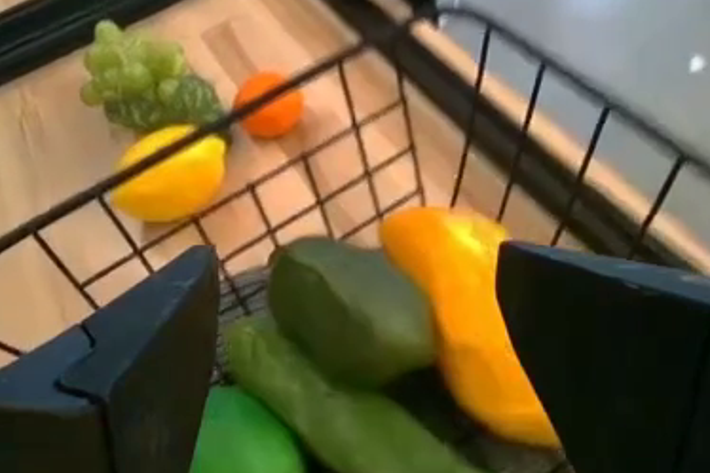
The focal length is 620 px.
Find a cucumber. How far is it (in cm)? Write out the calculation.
Pixel: (365, 437)
Edge pixels: (332, 470), (387, 397)
Size in pixels = sqrt((387 - 332)^2 + (470 - 397)^2) = 91 px
Actual size ≈ 3.4 cm
Distance = focal length * actual size / size in pixels = 620 * 3.4 / 91 = 23.2 cm
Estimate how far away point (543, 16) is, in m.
1.73
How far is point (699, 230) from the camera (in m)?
1.22
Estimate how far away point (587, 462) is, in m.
0.08
